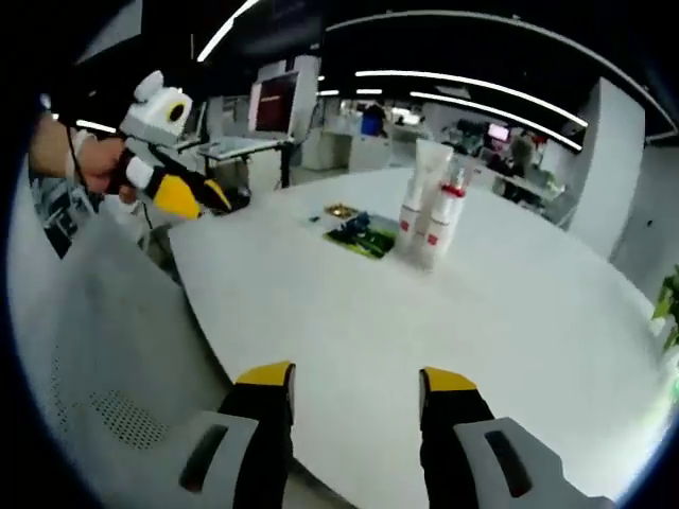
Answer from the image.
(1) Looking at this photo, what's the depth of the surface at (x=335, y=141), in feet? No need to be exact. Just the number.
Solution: 11
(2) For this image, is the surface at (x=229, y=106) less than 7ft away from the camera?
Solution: no
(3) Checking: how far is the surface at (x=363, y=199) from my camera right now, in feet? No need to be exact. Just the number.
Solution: 2
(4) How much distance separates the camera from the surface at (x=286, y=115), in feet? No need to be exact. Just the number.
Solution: 2
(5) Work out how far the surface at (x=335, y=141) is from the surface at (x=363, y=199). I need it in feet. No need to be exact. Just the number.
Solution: 11
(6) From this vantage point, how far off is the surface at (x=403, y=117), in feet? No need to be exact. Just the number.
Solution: 14
